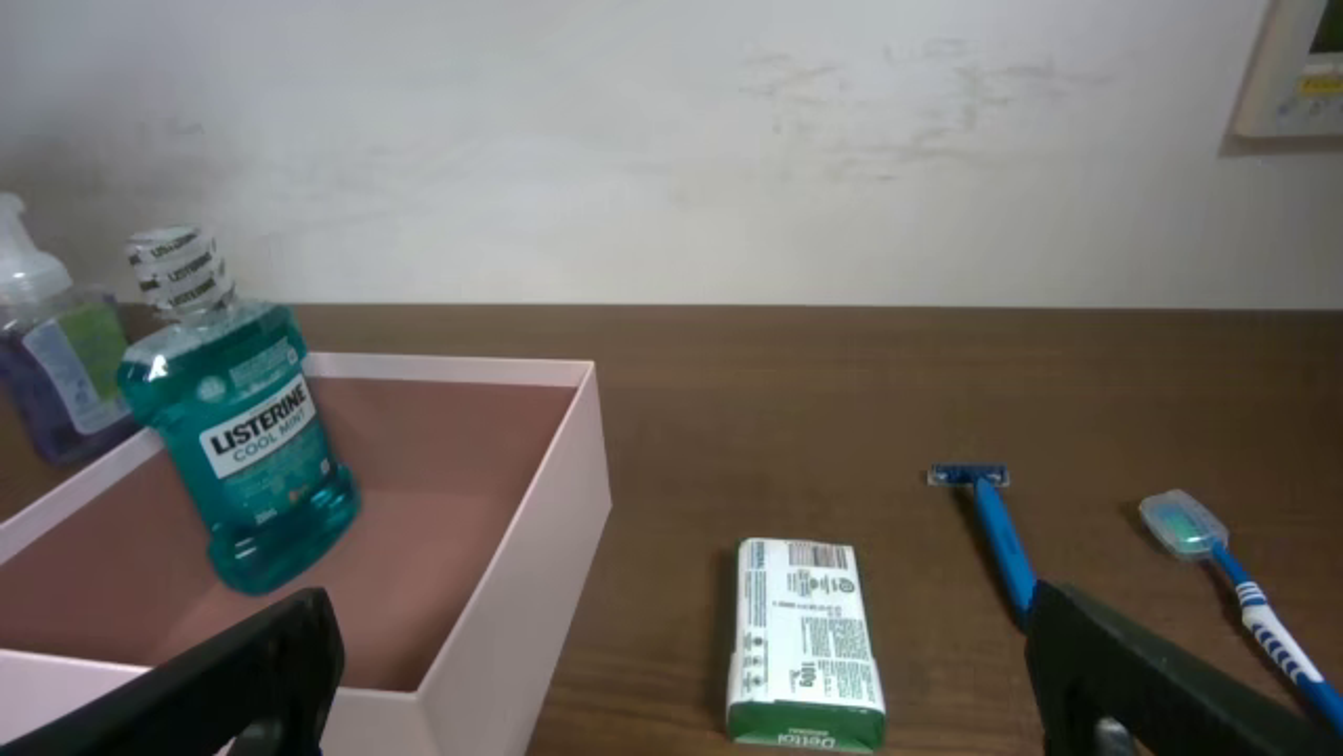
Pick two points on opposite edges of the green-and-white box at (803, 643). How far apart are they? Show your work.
Physical size ~ 5.0 cm
Opposite edges: (738, 639), (870, 649)
Size in the image = sqrt((870 - 738)**2 + (649 - 639)**2) = 132 px
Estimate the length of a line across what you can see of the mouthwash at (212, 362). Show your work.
Physical size ~ 17.2 cm
Opposite edges: (147, 232), (311, 561)
Size in the image = sqrt((311 - 147)**2 + (561 - 232)**2) = 368 px
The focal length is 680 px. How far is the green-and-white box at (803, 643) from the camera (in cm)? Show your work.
Depth = focal length * physical size / size in the image = 680 * 5.0 / 132 = 25.8 cm
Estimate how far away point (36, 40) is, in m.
0.593
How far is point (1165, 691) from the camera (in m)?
0.068
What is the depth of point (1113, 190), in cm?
54.0
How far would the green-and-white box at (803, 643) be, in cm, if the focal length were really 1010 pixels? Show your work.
Depth = focal length * physical size / size in the image = 1010 * 5.0 / 132 = 38.3 cm
